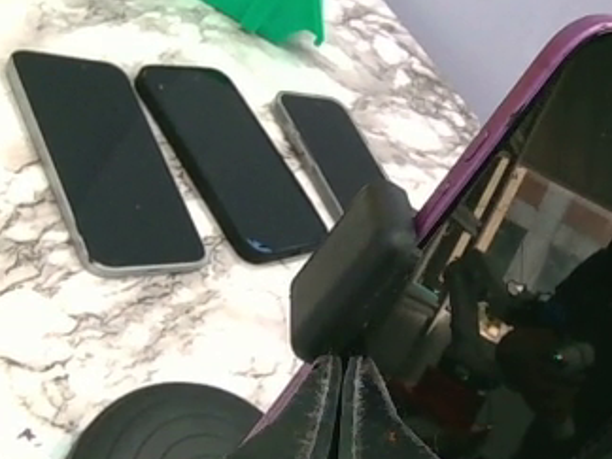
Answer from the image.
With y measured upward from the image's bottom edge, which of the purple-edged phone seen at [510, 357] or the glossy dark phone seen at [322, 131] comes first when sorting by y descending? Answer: the glossy dark phone
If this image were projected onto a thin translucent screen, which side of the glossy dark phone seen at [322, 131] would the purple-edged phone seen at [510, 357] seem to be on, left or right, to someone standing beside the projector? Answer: right
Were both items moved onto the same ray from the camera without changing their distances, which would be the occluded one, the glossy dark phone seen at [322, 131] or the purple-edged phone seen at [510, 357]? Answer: the glossy dark phone
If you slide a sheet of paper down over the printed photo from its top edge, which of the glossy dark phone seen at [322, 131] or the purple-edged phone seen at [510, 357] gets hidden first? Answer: the glossy dark phone
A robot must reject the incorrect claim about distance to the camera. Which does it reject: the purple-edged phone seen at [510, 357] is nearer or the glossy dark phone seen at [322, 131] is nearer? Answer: the glossy dark phone is nearer
